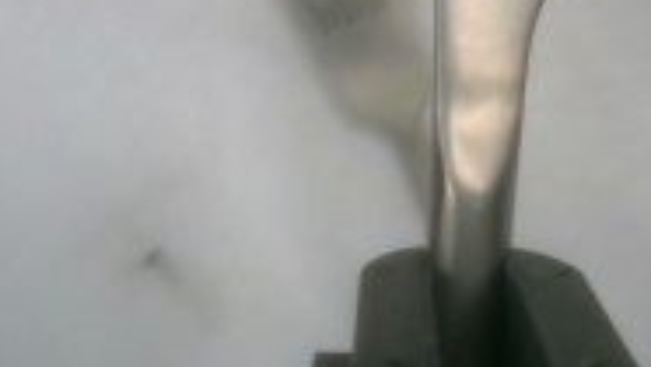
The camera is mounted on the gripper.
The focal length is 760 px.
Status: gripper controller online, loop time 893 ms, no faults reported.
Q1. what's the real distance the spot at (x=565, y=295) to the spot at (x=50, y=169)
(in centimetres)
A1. 13.7cm.

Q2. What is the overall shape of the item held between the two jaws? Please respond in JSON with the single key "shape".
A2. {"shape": "long and narrow, widening toward the top of the image"}

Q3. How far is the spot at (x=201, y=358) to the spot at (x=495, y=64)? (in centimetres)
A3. 11.0cm.

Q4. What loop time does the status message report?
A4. 893 ms

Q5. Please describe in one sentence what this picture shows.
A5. A dark two-jawed gripper holds a shiny metallic object upright in front of a plain, pale surface with a blurry shadow and a small dark mark.

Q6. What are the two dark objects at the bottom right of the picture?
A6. They are the jaws of a gripper.

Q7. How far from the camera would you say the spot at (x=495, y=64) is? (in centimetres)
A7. 8.1cm.

